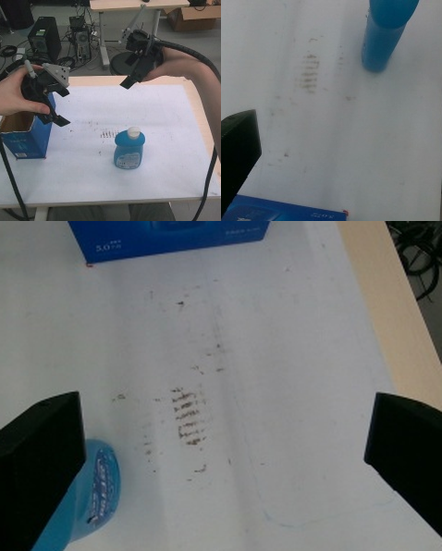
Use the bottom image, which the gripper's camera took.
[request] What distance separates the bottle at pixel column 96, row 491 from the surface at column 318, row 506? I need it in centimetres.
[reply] The distance separating the bottle at pixel column 96, row 491 and the surface at column 318, row 506 is roughly 25.3 centimetres.
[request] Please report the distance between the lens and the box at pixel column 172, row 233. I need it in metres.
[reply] The box at pixel column 172, row 233 has a depth from the camera of 0.388 metres.
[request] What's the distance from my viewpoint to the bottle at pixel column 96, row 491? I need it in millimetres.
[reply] The distance between the lens and the bottle at pixel column 96, row 491 is 253 millimetres.
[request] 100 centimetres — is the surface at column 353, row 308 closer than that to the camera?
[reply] Yep
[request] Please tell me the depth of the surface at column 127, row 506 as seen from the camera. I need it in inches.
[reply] The distance between the lens and the surface at column 127, row 506 is 13.6 inches.
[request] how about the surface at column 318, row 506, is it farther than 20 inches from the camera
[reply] Nope
